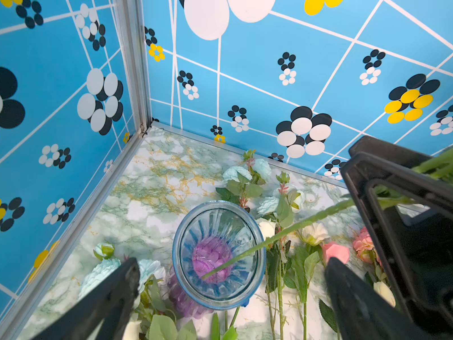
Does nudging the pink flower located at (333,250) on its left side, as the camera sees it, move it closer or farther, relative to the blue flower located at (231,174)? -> farther
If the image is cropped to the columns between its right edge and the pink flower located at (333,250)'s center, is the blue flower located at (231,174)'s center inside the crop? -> no
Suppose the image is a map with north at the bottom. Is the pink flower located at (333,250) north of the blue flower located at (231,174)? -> yes
